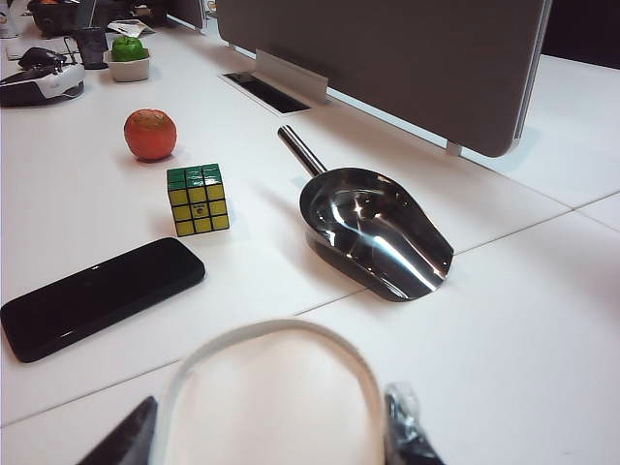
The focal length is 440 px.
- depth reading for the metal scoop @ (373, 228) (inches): 18
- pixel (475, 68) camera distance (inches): 22
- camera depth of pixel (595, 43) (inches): 44
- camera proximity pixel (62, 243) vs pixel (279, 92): pixel (62, 243)
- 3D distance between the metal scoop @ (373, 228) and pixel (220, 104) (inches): 23
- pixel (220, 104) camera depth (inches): 36
